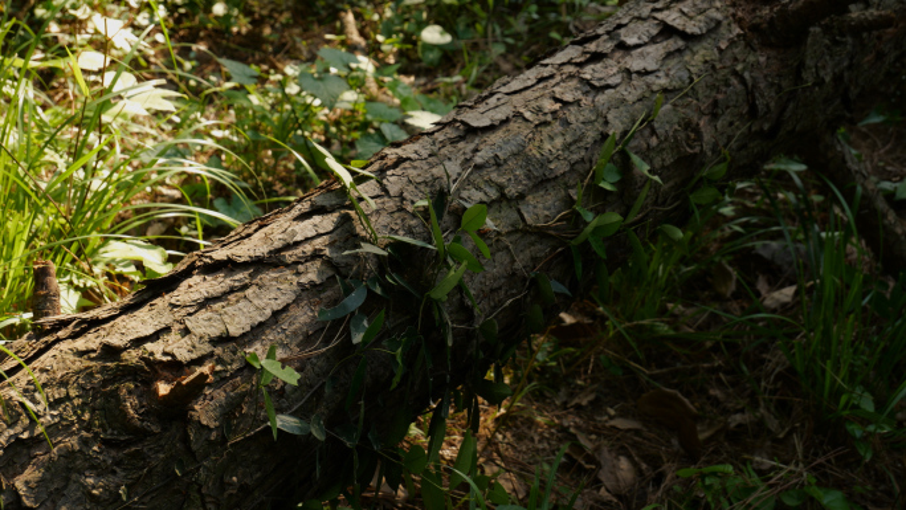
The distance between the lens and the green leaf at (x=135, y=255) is 1.034 m.
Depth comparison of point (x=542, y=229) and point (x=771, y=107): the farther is point (x=771, y=107).
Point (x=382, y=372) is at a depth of 0.814 m.
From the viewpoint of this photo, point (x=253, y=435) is 0.749 m away.
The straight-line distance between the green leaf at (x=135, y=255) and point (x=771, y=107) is 0.894 m.
